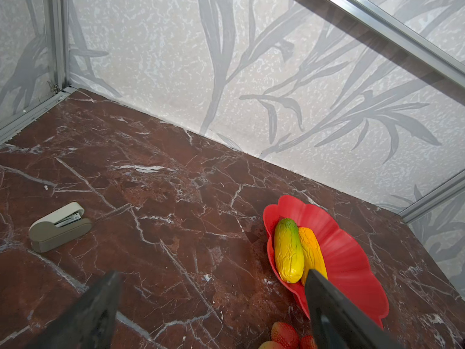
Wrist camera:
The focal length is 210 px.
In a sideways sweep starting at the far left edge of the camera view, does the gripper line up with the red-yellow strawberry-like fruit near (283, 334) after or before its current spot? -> After.
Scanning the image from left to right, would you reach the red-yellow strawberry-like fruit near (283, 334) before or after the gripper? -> After.
